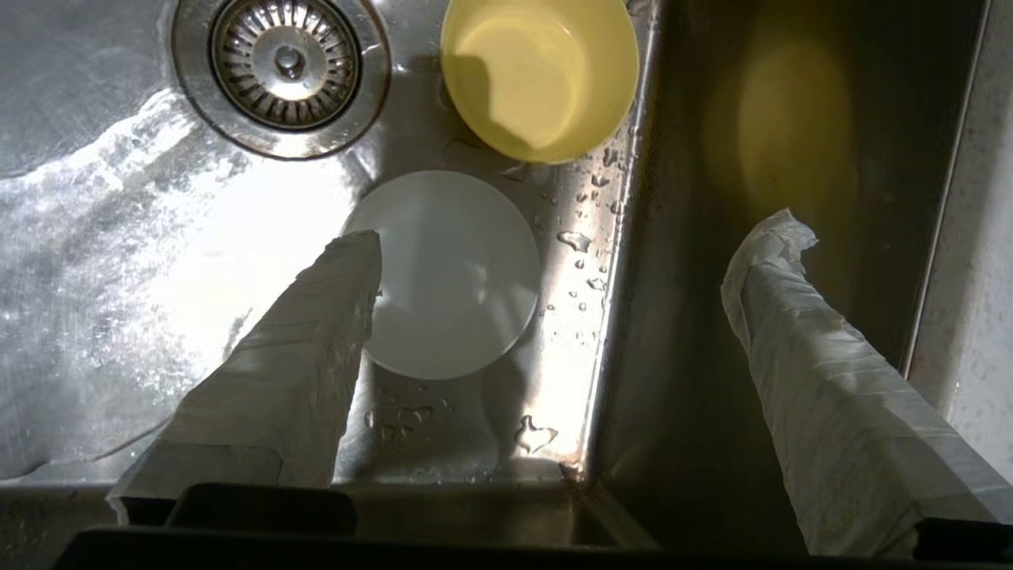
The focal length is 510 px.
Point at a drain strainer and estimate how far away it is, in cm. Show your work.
Position in the image: (282, 60)
Opposite edges: (180, 78), (388, 78)
Span in the image = 388 - 180 = 208 px
Real span ≈ 11.7 cm
Distance from the camera = focal length · real span / span in the image = 510 · 11.7 / 208 = 28.7 cm
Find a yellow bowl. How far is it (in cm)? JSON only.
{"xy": [540, 58], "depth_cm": 34.0}
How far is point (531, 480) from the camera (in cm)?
37.8
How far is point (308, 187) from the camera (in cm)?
31.7
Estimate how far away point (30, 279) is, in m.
0.285
